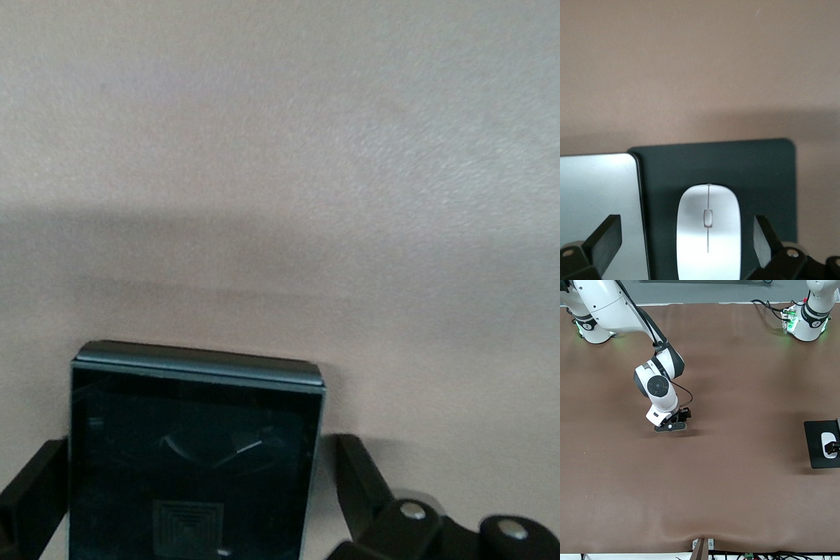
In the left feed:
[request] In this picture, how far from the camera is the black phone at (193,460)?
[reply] roughly 13.0 cm
